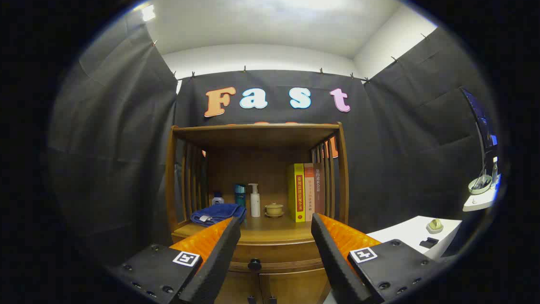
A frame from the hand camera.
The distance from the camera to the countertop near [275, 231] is 48 centimetres.
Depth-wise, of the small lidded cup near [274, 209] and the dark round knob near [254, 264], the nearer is the dark round knob.
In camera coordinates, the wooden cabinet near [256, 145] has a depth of 77 centimetres.
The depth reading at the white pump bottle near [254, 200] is 74 centimetres.
